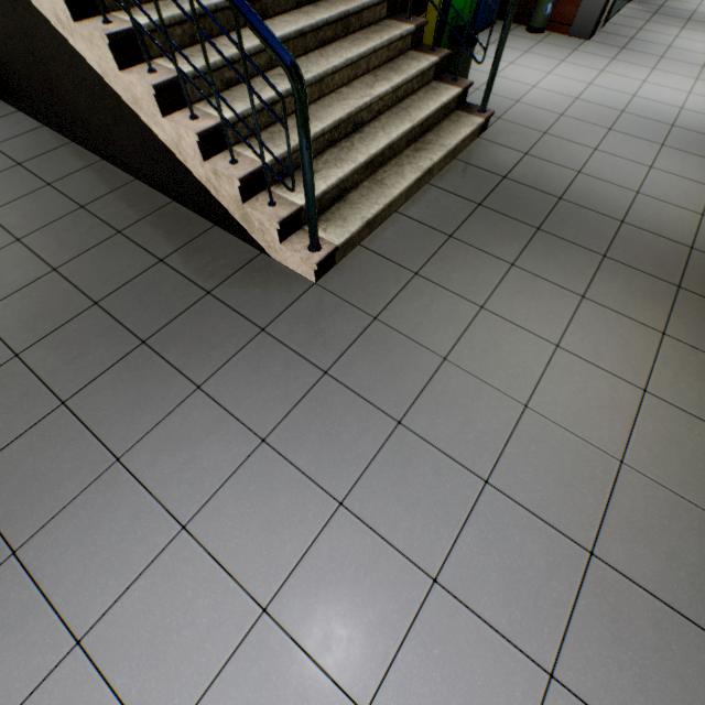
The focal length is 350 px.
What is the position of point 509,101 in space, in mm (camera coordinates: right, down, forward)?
(1756, -2803, 3943)

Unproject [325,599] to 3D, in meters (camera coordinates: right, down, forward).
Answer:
(-0.11, 1.01, 1.44)

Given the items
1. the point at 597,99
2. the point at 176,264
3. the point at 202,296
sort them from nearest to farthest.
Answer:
the point at 202,296, the point at 176,264, the point at 597,99

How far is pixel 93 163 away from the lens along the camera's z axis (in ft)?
10.3

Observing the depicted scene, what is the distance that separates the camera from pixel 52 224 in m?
2.70

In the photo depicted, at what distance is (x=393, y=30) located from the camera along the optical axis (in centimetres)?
311

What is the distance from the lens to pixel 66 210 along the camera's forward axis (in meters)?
2.79

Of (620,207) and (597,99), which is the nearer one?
(620,207)

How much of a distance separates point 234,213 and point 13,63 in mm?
2929

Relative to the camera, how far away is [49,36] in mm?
2537

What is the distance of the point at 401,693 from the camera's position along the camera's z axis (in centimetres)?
129

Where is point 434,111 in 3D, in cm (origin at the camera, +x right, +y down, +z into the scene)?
(71, -209, 306)

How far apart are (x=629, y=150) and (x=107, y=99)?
15.0 feet

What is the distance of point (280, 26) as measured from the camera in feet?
8.53

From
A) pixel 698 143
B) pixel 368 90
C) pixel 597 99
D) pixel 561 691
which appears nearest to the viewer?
pixel 561 691

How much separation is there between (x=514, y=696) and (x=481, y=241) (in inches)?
99.5

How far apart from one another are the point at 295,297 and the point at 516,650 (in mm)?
2056

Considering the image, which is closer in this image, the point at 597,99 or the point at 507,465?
the point at 507,465

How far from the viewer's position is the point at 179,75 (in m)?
1.99

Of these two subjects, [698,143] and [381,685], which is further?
[698,143]

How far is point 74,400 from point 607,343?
3.10 meters

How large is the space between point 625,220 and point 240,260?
3016mm

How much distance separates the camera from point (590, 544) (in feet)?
5.13
